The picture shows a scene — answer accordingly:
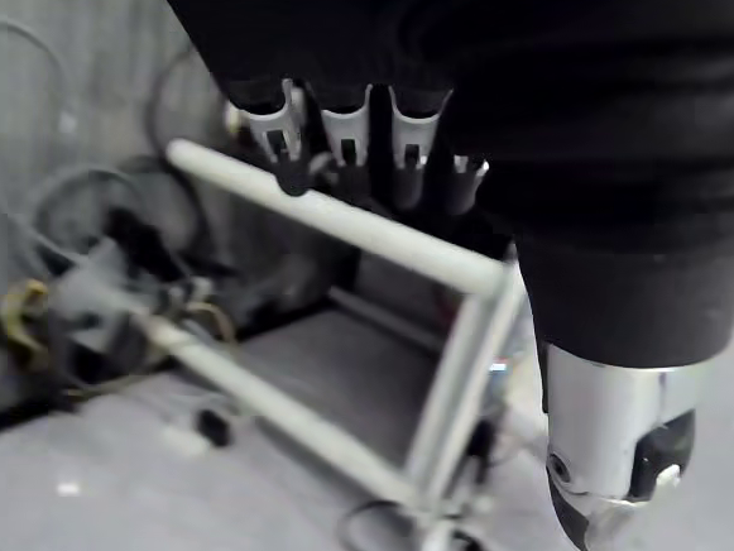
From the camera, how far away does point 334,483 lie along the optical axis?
706 mm

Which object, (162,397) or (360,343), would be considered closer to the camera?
(162,397)

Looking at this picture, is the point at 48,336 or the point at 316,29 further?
the point at 48,336

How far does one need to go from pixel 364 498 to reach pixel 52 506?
471 millimetres

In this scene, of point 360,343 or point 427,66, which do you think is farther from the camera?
point 360,343

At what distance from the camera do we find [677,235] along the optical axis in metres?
0.053

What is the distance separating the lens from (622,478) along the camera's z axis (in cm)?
8.3

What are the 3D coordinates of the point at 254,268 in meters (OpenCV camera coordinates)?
(-0.317, -0.018, 1.107)

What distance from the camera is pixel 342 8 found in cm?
6.4

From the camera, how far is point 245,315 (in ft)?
3.781

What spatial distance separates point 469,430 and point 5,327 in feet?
2.488

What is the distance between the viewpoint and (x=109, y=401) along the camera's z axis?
0.766 m

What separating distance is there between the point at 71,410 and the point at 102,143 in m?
0.484

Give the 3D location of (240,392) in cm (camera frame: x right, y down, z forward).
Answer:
(-23.9, 22.4, 73.7)

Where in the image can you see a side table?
(346, 223)

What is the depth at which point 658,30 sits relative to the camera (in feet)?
0.131

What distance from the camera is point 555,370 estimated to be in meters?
0.085
